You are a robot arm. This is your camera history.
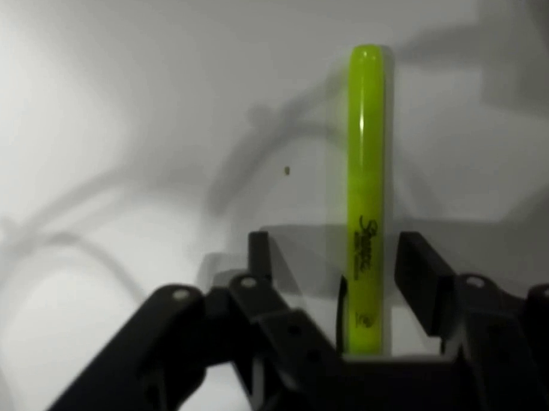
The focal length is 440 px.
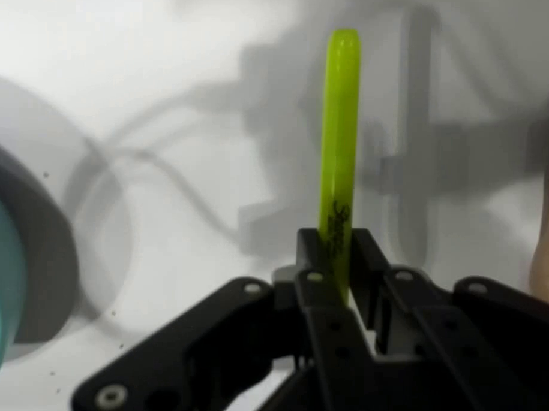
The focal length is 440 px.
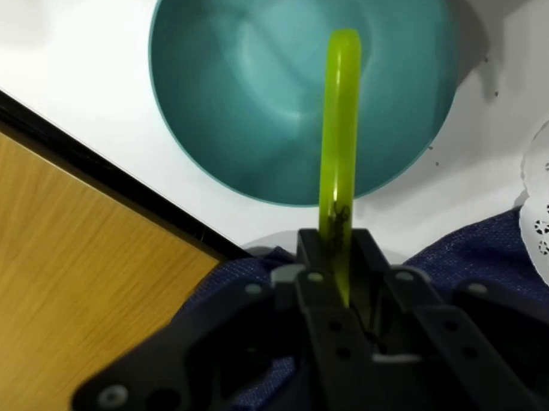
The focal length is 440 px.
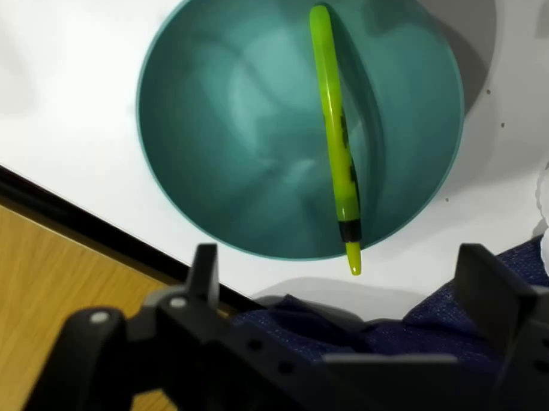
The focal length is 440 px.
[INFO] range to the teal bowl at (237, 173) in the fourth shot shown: 11.9 inches.
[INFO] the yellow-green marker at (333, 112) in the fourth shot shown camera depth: 9.8 inches.
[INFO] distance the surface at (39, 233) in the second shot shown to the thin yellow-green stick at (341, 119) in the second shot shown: 7.4 inches.
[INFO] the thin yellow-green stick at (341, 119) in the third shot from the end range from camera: 5.9 inches.
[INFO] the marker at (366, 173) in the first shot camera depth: 6.1 inches.
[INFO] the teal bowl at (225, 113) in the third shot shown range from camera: 12.1 inches.
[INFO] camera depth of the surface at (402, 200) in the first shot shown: 6.6 inches.
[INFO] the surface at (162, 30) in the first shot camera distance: 5.9 inches.
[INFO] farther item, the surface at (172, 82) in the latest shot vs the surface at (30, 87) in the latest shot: The surface at (30, 87) in the latest shot.
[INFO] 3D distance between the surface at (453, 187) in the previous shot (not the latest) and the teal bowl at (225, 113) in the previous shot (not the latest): 7.5 inches.
